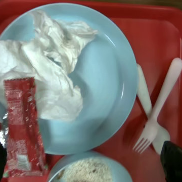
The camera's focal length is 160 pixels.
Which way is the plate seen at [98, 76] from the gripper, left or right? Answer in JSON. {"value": "right"}
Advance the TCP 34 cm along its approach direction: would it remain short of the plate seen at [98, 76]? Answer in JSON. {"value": false}
